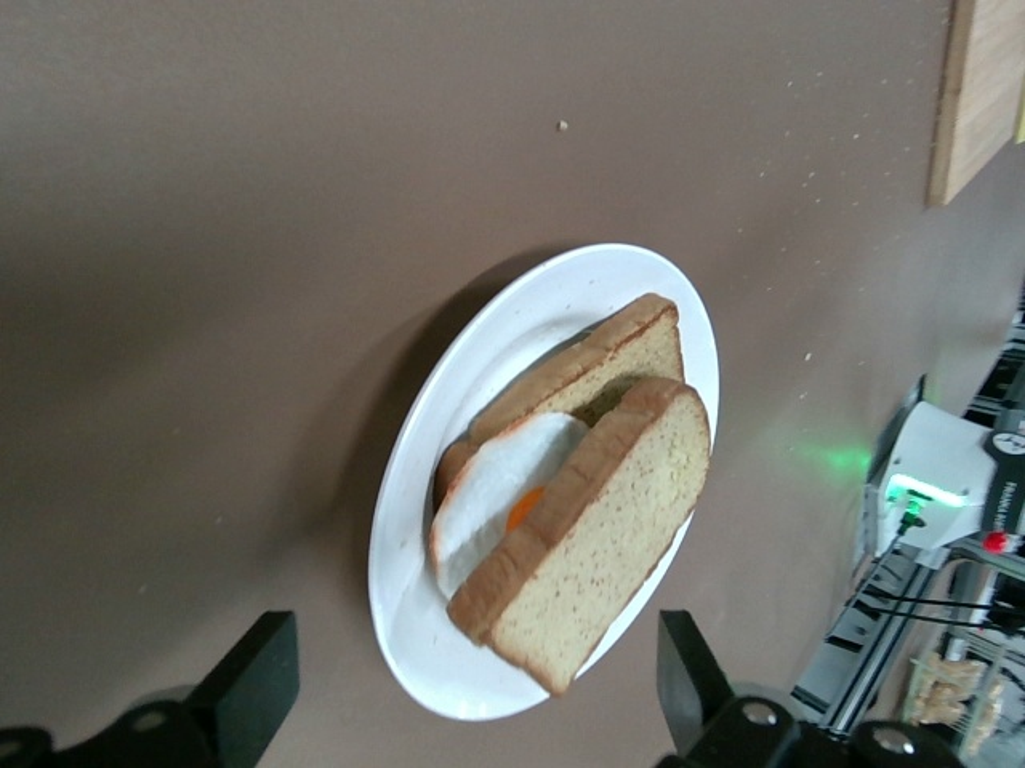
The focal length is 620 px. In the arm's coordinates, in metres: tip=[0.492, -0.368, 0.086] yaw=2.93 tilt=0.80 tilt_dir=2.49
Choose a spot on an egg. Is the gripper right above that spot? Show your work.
Egg: at (497, 488)
Spot straight below the gripper: (319, 495)
Offset right in the picture ≈ 0.062 m
Offset up in the picture ≈ -0.013 m
Picture right, in the arm's axes = (cos(yaw), sin(yaw)) = (cos(2.93), sin(2.93)) = (-0.978, 0.210)
Picture up, in the arm's axes = (-sin(yaw), cos(yaw)) = (-0.210, -0.978)
Move = offset right × picture right + offset up × picture up = 0.062 × (-0.978, 0.210) + (-0.013) × (-0.210, -0.978) = (-0.058, 0.026) m
Goal = tip + move = (0.492, -0.368) + (-0.058, 0.026) = (0.434, -0.342) m
Distance to move = √((-0.058)² + 0.026²) = 0.064 m
Lined up (within 0.02 m)? 0.064 ≥ 0.02, so no
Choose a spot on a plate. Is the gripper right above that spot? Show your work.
Plate: at (457, 679)
Spot straight below the gripper: (319, 495)
Offset right in the picture ≈ 0.036 m
Offset up in the picture ≈ -0.099 m
Picture right, in the arm's axes = (cos(yaw), sin(yaw)) = (cos(2.93), sin(2.93)) = (-0.978, 0.210)
Picture up, in the arm's axes = (-sin(yaw), cos(yaw)) = (-0.210, -0.978)
Move = offset right × picture right + offset up × picture up = 0.036 × (-0.978, 0.210) + (-0.099) × (-0.210, -0.978) = (-0.014, 0.104) m
Goal = tip + move = (0.492, -0.368) + (-0.014, 0.104) = (0.478, -0.264) m
Distance to move = √((-0.014)² + 0.104²) = 0.105 m
Lined up (within 0.02 m)? 0.105 ≥ 0.02, so no
